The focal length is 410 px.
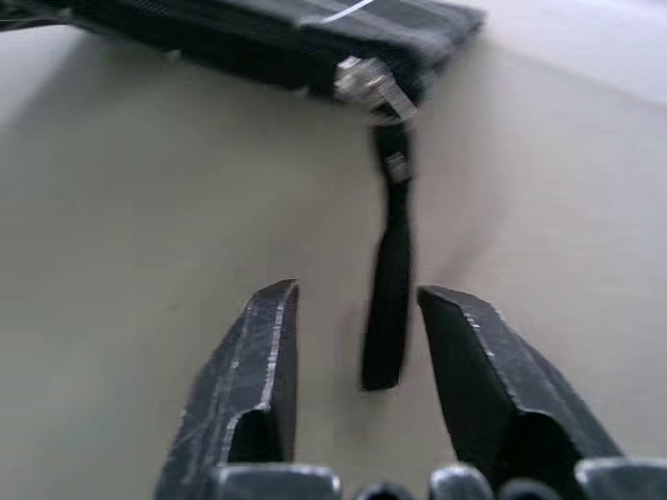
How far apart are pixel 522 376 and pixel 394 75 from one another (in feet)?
0.23

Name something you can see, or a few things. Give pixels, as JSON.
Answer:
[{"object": "pull cord", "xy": [390, 281]}]

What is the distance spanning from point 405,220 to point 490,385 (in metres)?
0.06

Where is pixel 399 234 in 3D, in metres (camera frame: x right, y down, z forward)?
(0.020, -0.004, 0.115)

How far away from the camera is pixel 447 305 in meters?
0.08

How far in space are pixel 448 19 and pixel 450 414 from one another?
0.14 meters

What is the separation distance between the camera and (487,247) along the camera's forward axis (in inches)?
4.82

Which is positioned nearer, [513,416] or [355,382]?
[513,416]

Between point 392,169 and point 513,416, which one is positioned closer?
point 513,416

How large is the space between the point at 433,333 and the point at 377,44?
0.07 m

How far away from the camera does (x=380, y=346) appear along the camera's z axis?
0.10m

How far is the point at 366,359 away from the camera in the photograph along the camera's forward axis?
0.10 meters

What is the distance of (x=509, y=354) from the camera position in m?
0.07

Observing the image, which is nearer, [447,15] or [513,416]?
[513,416]

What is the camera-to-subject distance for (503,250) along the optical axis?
0.402ft

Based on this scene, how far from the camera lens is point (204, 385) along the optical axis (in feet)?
0.20

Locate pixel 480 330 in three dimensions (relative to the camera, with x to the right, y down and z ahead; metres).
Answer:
(0.027, 0.014, 0.072)

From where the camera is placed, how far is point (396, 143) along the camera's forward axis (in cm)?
9.9
